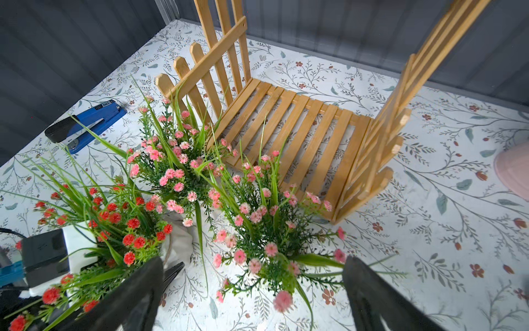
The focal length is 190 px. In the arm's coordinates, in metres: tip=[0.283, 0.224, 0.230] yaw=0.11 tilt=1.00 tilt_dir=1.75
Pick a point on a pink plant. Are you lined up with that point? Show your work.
Pink plant: at (270, 247)
Going straight down, the gripper lands at: (267, 274)
Gap right in the image ≈ 0.005 m
Gap up in the image ≈ 0.017 m
Image right, in the arm's axes = (cos(yaw), sin(yaw)) = (cos(0.11), sin(0.11)) = (0.994, 0.110)
Image up, in the arm's axes = (-sin(yaw), cos(yaw)) = (-0.110, 0.994)
Move = gap right * image right + gap up * image up = 0.005 * (0.994, 0.110) + 0.017 * (-0.110, 0.994) = (0.003, 0.017) m
New position = tip + move = (0.283, 0.224) + (0.003, 0.017) = (0.286, 0.241) m
Length of the move = sqrt(0.003^2 + 0.017^2) = 0.017 m
Lined up (within 0.02 m)? 0.017 < 0.02, so yes
